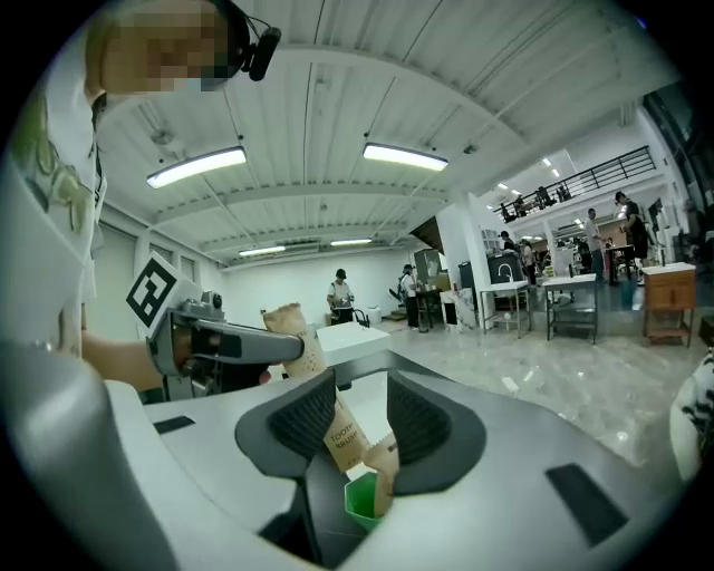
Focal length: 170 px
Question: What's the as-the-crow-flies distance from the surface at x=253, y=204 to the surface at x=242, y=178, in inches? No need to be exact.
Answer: Roughly 28 inches in a straight line.

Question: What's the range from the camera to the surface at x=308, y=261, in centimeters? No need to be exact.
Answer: Looks like 496 centimeters.

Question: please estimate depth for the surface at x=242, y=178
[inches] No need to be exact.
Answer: I'd say 77 inches.

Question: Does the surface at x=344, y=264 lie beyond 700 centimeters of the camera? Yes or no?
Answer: no

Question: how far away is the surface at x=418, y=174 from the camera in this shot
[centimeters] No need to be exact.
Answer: Maybe 266 centimeters.

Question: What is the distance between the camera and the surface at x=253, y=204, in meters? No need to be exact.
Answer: That's 2.64 meters.

